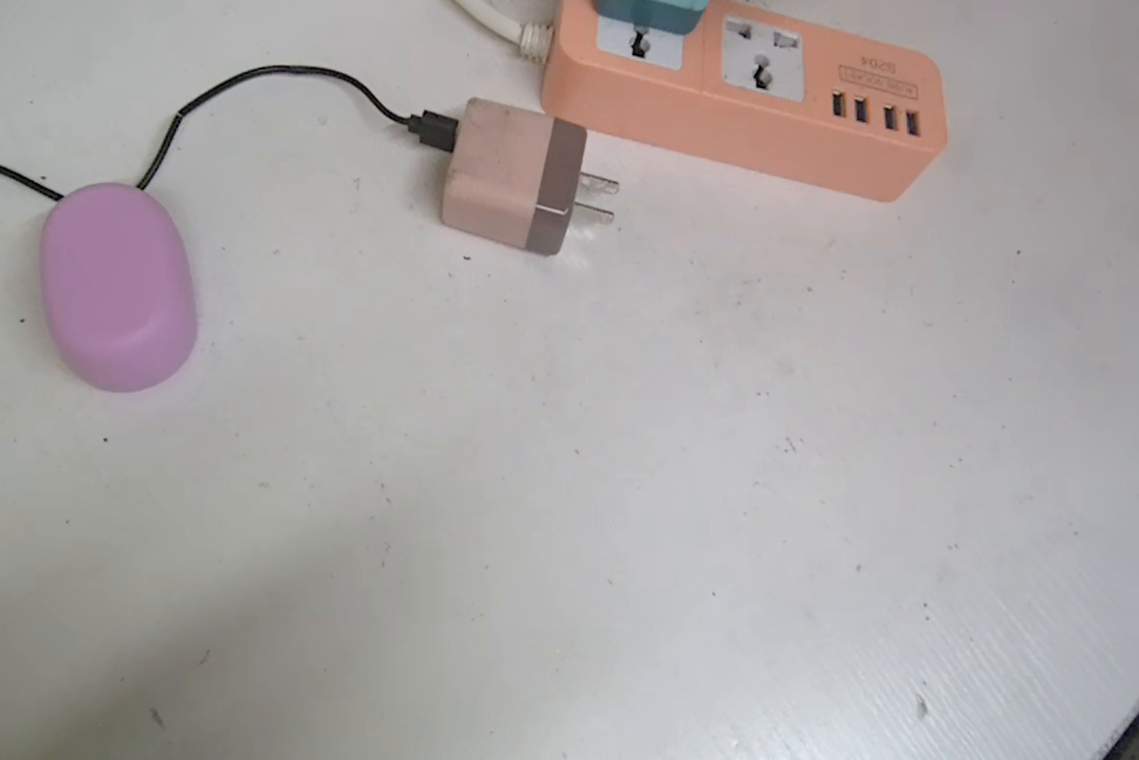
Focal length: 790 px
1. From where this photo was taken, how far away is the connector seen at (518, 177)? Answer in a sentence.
The distance between the camera and the connector seen at (518, 177) comes out to 26.9 cm.
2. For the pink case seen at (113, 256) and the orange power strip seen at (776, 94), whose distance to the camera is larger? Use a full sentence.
Looking at the pink case seen at (113, 256) and the orange power strip seen at (776, 94), the one further back is the orange power strip.
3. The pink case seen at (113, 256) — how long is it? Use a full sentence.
The actual length of the pink case seen at (113, 256) is close to 5.9 cm.
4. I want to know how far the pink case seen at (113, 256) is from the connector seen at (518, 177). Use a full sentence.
A string stretched from the pink case seen at (113, 256) to the connector seen at (518, 177) would measure 12.9 cm.
